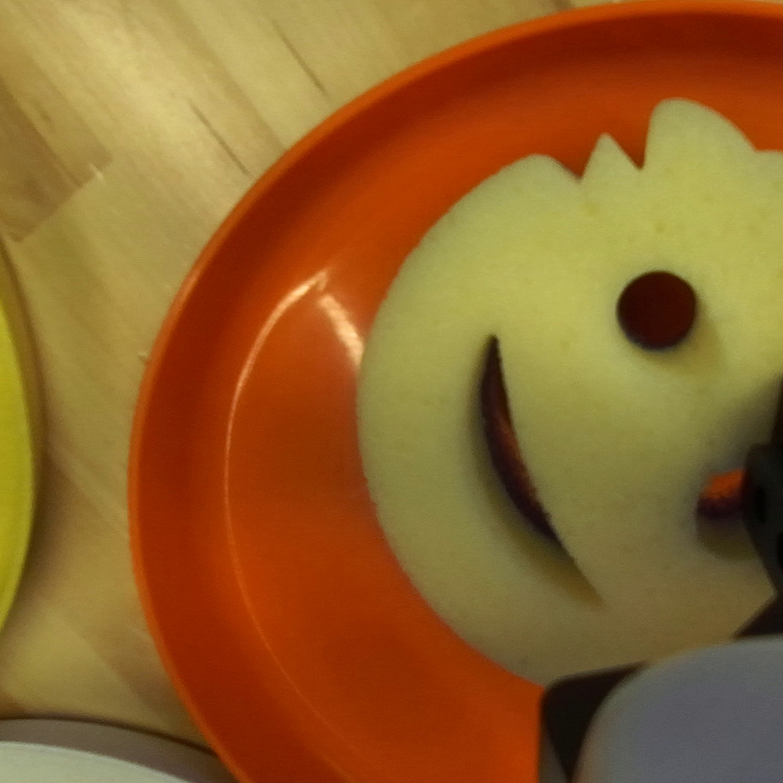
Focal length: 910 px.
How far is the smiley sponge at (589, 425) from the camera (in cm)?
16.4
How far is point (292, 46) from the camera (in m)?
0.203
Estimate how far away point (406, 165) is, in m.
0.205
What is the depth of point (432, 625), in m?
0.252
